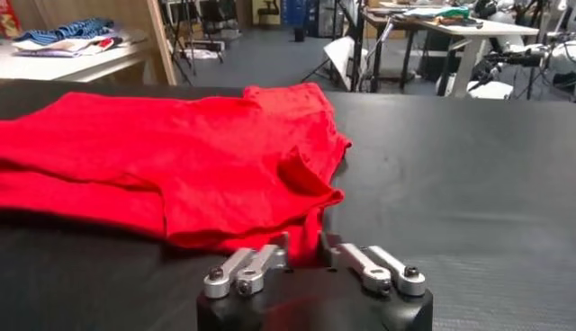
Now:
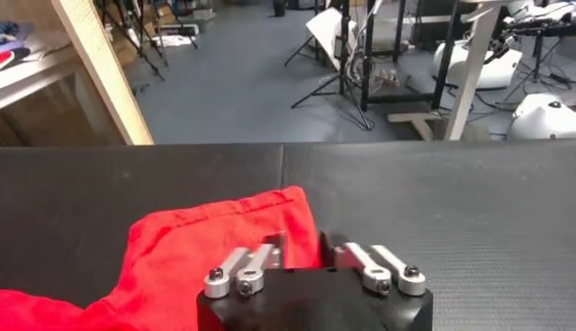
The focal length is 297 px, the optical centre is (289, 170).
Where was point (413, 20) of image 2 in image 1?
[421, 53]
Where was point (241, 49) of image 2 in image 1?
[262, 66]
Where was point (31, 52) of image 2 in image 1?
[123, 41]
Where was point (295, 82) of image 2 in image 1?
hidden
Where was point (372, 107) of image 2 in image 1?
hidden
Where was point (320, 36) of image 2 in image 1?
[335, 59]
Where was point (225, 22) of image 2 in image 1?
[249, 42]
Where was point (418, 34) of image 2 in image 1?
[424, 66]
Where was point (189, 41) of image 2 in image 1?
[216, 56]
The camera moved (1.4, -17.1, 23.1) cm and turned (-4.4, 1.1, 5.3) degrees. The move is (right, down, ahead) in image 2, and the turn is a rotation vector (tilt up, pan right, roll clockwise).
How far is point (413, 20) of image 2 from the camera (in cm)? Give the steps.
In image 1: (421, 53)
Lens distortion: small
Corrected for the turn = (421, 53) rotated by (4.4, -1.1, -5.3) degrees = (406, 15)
Disparity in x = 406 − 413 = -7 px, too small to triangulate
Depth by eye ≈ 328.1 cm
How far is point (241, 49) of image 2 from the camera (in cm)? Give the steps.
In image 1: (262, 66)
Lens distortion: small
Corrected for the turn = (262, 66) rotated by (4.4, -1.1, -5.3) degrees = (244, 43)
Disparity in y = 43 − 49 = -6 px, too small to triangulate
Depth by eye ≈ 362.6 cm
